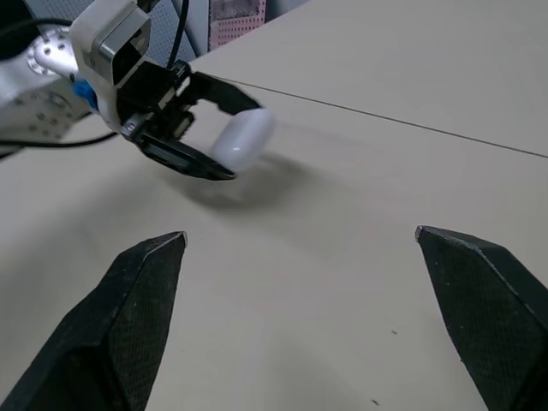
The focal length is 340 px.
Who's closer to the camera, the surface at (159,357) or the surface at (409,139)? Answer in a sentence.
Comparing the surface at (159,357) and the surface at (409,139), the smaller distance from the camera belongs to the surface at (159,357).
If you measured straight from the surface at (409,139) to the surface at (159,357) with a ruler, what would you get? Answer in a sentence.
The actual distance between the surface at (409,139) and the surface at (159,357) is close to 25.4 centimeters.
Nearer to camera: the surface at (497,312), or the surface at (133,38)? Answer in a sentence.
Out of the surface at (497,312) and the surface at (133,38), closest to the camera is the surface at (497,312).
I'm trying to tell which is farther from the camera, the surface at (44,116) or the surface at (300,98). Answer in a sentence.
Between the surface at (44,116) and the surface at (300,98), the greater distance from the camera belongs to the surface at (300,98).
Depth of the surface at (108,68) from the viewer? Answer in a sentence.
From the viewpoint of this photo, the surface at (108,68) is 20.3 centimeters away.
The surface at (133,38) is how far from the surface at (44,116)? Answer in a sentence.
The actual distance between the surface at (44,116) and the surface at (133,38) is close to 12.9 centimeters.
